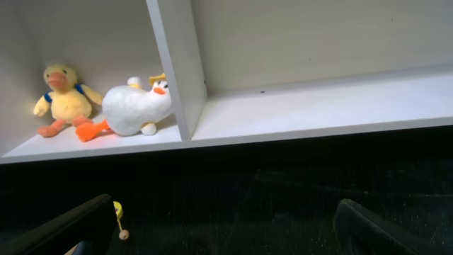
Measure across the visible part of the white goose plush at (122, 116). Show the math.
Real span ≈ 7.4 cm
Edge pixels: (119, 85), (125, 135)
Apparent span = √((125 − 119)² + (135 − 85)²) = 50 px
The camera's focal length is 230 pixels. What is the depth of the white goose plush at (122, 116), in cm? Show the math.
Distance from the camera = focal length × real span / apparent span = 230 × 7.4 / 50 = 34.0 cm
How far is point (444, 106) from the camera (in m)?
0.30
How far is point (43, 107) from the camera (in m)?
0.42
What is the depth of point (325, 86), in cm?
41.6
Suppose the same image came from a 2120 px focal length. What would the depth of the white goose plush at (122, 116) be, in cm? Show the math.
Distance from the camera = focal length × real span / apparent span = 2120 × 7.4 / 50 = 313.8 cm
